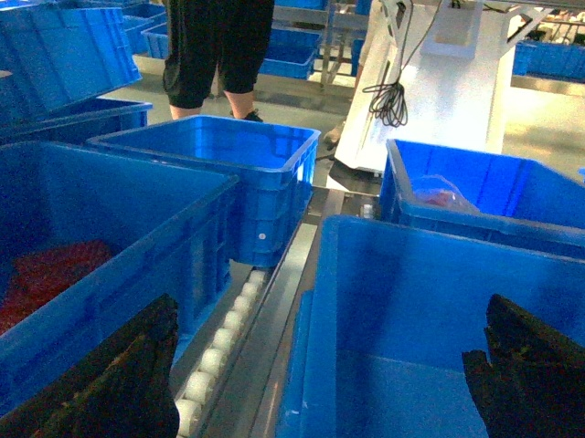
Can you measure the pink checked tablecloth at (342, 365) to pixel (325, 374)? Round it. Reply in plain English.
I can't answer that: there isn't a pink checked tablecloth in the photo.

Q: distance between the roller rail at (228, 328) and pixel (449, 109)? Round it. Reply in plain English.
I get 99 centimetres.

